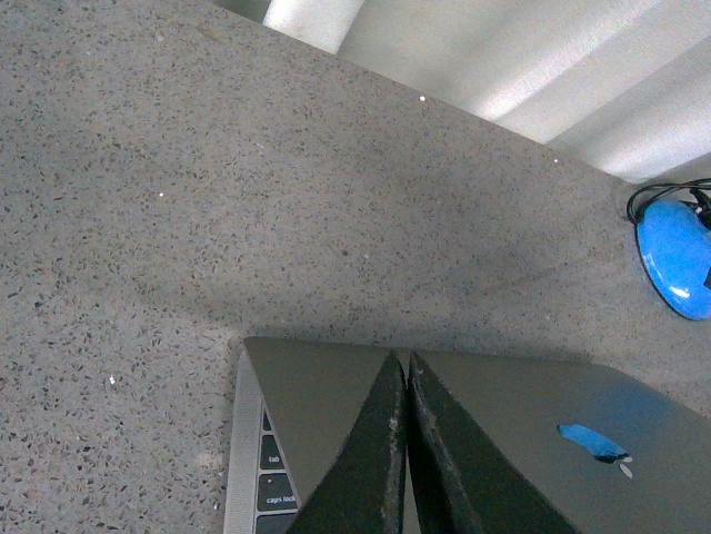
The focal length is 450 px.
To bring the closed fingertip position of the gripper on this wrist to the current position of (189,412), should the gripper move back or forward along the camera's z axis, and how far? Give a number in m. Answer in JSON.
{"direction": "forward", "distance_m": 0.115}

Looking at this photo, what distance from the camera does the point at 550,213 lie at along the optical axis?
40.7 cm

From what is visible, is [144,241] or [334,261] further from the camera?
[334,261]

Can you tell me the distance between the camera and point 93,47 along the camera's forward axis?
25.1 centimetres

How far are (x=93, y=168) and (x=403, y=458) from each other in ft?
0.757

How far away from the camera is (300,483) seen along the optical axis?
13.7 centimetres

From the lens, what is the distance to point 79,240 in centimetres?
21.7

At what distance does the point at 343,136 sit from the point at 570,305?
0.241 m

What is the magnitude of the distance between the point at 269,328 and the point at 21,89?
178 millimetres

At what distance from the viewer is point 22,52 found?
23.2 cm

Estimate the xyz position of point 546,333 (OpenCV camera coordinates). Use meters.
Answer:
(0.154, 0.048, 0.358)

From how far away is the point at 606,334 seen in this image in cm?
39.4

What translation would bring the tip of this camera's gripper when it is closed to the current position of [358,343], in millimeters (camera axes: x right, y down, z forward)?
(-7, 21, 172)

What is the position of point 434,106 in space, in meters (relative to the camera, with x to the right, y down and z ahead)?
(0.067, -0.142, 0.375)

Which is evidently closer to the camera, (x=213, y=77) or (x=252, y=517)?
(x=252, y=517)

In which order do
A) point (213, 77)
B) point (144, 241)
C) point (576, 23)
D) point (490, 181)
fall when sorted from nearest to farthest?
point (144, 241), point (213, 77), point (576, 23), point (490, 181)

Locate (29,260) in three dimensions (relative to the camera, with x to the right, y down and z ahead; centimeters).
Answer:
(-15.2, -0.6, 20.5)

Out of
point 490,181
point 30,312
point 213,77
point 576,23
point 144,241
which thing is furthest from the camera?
point 490,181

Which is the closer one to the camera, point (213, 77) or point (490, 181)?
point (213, 77)

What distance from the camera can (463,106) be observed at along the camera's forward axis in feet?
1.325

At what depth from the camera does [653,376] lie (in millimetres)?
410

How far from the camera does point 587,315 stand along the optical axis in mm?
389

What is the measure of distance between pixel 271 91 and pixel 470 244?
0.601 feet

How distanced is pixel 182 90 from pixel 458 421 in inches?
10.50

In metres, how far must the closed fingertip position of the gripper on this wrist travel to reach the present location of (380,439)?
0.032

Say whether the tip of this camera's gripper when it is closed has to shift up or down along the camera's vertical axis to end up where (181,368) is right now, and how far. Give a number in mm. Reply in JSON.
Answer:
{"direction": "down", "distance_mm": 26}

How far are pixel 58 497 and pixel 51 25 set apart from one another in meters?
0.243
